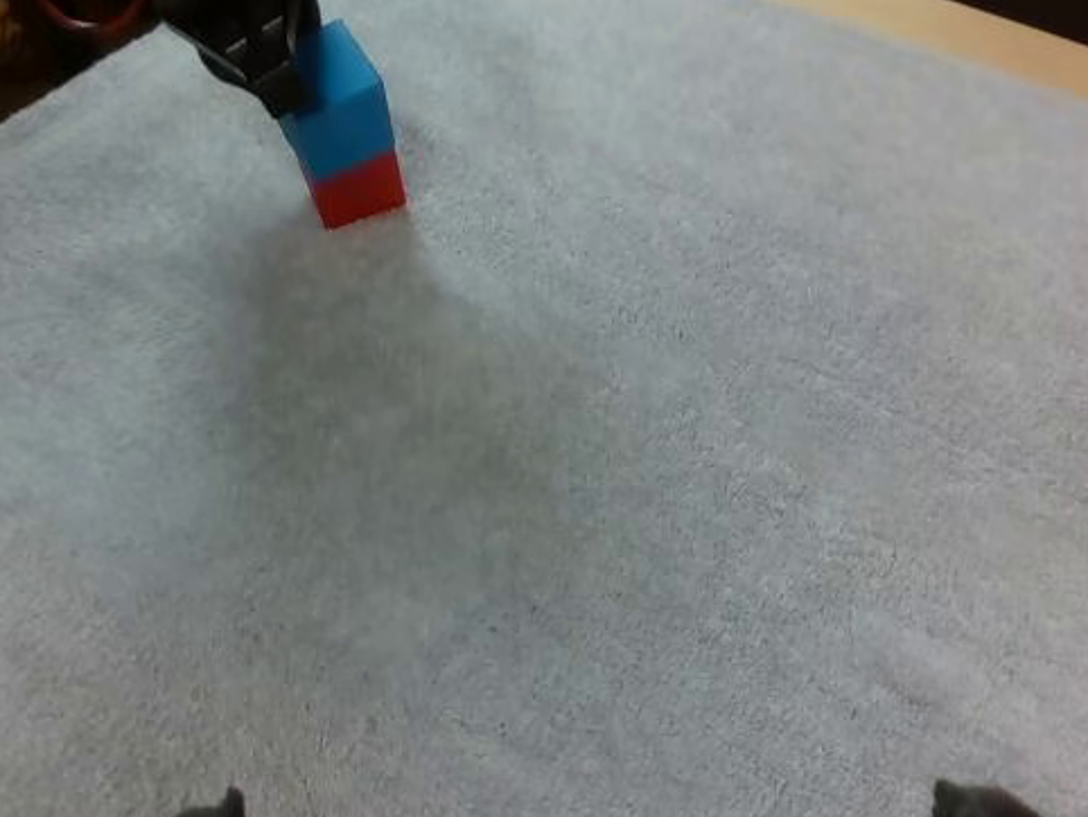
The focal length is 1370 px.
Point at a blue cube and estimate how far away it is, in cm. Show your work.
Location: (339, 134)
Edge pixels: (282, 126), (377, 78)
Span in the image = √((377 - 282)² + (126 - 78)²) = 106 px
Physical span ≈ 4.4 cm
Depth = focal length × physical span / span in the image = 1370 × 4.4 / 106 = 56.9 cm
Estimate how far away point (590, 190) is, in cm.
61.1
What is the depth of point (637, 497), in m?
0.499
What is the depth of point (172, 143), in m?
0.678
